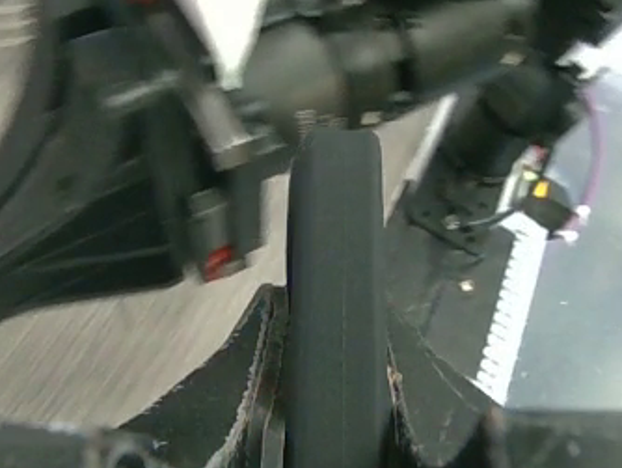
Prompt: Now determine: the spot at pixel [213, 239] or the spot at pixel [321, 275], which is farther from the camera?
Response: The spot at pixel [213, 239].

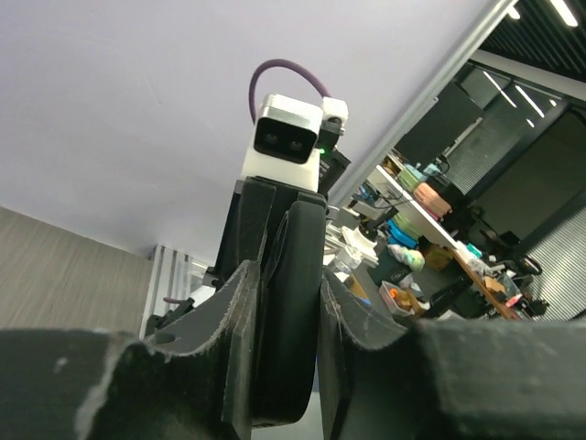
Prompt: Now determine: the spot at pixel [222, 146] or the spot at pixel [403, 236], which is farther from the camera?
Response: The spot at pixel [403, 236].

